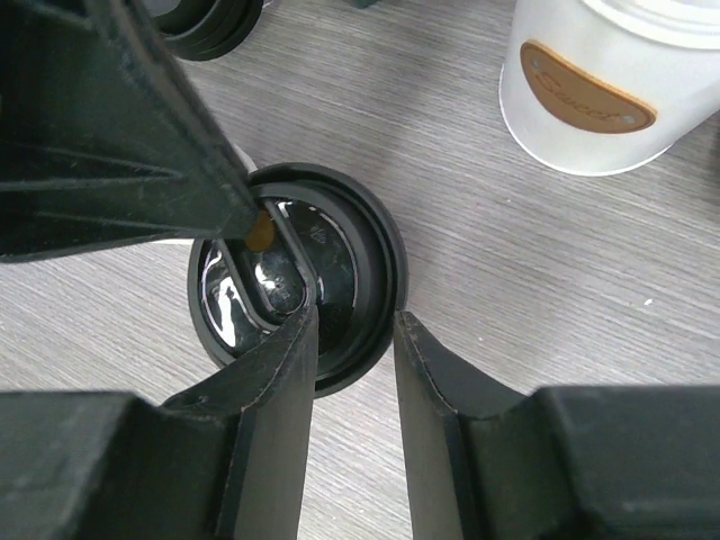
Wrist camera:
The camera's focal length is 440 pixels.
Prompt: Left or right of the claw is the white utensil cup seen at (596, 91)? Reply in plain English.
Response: The white utensil cup seen at (596, 91) is positioned to the gripper's right.

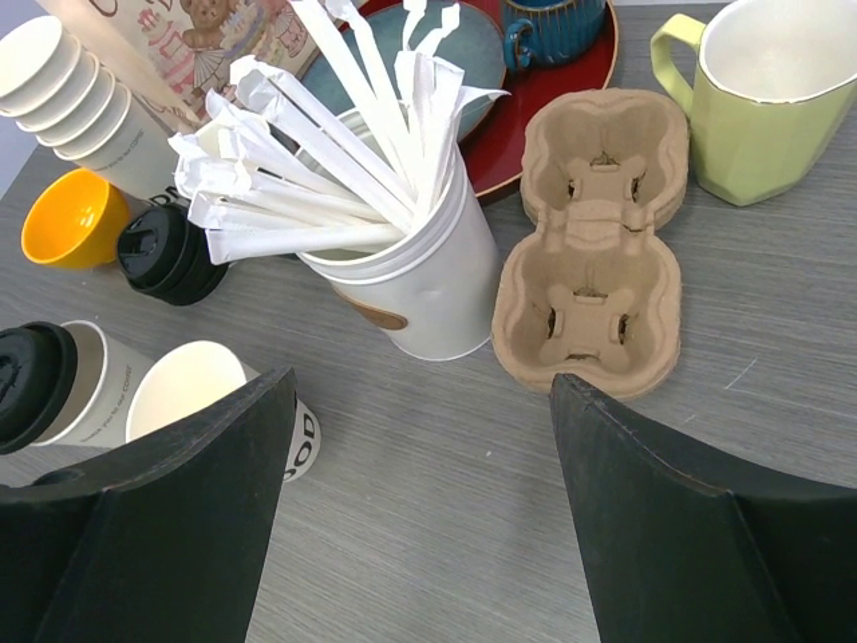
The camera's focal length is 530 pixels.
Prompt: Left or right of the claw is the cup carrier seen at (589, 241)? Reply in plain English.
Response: The cup carrier seen at (589, 241) is positioned to the gripper's right.

